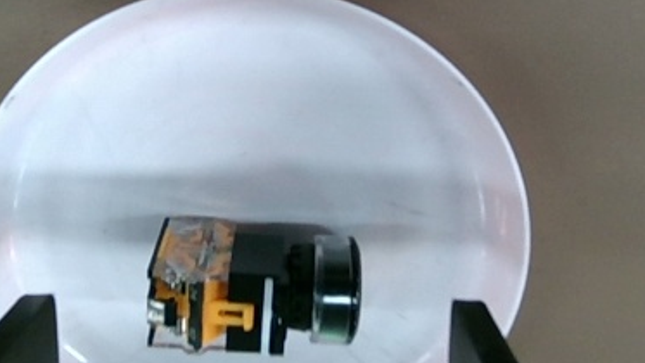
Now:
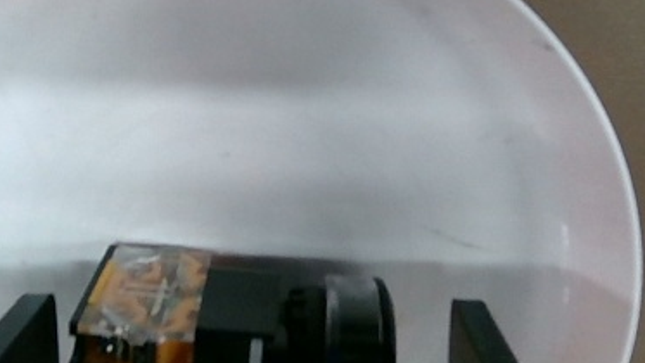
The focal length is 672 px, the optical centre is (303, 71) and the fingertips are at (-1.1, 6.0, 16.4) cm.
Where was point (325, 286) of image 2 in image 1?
[315, 242]
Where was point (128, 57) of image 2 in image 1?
[175, 90]
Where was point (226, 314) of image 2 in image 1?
[248, 263]
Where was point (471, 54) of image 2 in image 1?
[413, 84]
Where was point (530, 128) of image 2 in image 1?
[456, 134]
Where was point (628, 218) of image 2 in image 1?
[521, 203]
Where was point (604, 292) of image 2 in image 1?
[507, 248]
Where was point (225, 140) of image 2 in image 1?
[244, 144]
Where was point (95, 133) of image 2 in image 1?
[154, 140]
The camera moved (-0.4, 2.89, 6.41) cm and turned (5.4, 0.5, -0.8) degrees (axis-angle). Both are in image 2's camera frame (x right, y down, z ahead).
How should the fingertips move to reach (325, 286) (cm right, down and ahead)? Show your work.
Match in image 1: (315, 242)
Lens distortion: small
Without the rotation = (315, 242) rotated by (-5.4, -0.5, 0.8) degrees = (306, 311)
Shift in y = 311 - 286 = 25 px
Pixels from centre = 311 - 71 = 240 px
Depth = (focal length * move down - pixels from centre * move ahead) / shift = (672 * 2.89 - 240 * 6.41) / 25 = (1942.08 - 1538.4) / 25 = 403.68 / 25 = 16.1 cm
Right of the camera = (x - centre x) * depth / focal length = (325 - 303) * 16.1 / 672 = 0.5 cm
Down from the camera = (y - centre y) * depth / focal length = (286 - 71) * 16.1 / 672 = 5.2 cm
Offset = (right, down, depth) - fingertips = (0.5, 5.2, 16.1) - (-1.1, 6.0, 16.4) = (1.6, -0.8, -0.3) cm
Would the fingertips close on that exact spot? yes
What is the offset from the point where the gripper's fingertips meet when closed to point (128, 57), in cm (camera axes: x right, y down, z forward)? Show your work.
Match in image 1: (175, 90)
Lens distortion: small
Without the rotation = (175, 90) rotated by (-5.4, -0.5, 0.8) degrees = (167, 152)
Shift in y = 152 - 57 = 95 px
Pixels from centre = 152 - 71 = 81 px
Depth = (focal length * move down - pixels from centre * move ahead) / shift = (672 * 2.89 - 81 * 6.41) / 95 = (1942.08 - 519.21) / 95 = 1422.87 / 95 = 15.0 cm
Right of the camera = (x - centre x) * depth / focal length = (128 - 303) * 15.0 / 672 = -3.9 cm
Down from the camera = (y - centre y) * depth / focal length = (57 - 71) * 15.0 / 672 = -0.3 cm
Offset = (right, down, depth) - fingertips = (-3.9, -0.3, 15.0) - (-1.1, 6.0, 16.4) = (-2.8, -6.3, -1.4) cm
Would the fingertips close on that exact spot? no
